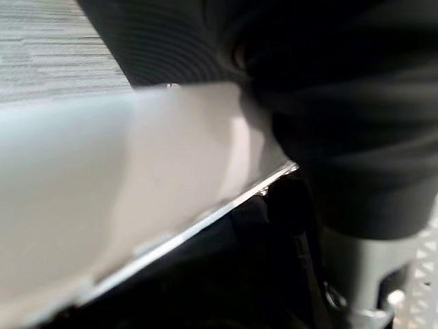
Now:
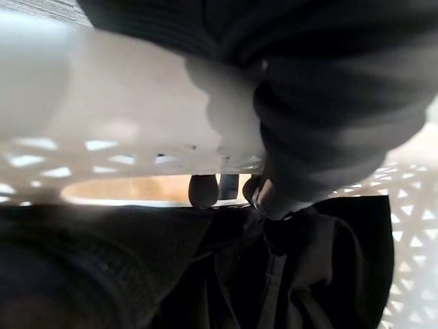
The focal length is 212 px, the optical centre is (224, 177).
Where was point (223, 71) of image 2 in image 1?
moved
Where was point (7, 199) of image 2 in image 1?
out of view
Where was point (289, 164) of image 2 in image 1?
on the gripper
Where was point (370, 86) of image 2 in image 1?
on the gripper
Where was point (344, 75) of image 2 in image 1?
on the gripper
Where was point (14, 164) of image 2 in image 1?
out of view
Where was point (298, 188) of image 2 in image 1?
on the gripper
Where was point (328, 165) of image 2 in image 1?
on the gripper
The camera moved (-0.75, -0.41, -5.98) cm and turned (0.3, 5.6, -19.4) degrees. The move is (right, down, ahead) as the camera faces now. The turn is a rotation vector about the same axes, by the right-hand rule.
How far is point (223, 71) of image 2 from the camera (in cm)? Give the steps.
In image 1: it moved, so can't triangulate
Depth by eye ≈ 6.0 cm
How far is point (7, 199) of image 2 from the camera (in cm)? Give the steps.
In image 1: out of view, so can't triangulate
Depth by eye ≈ 8.4 cm
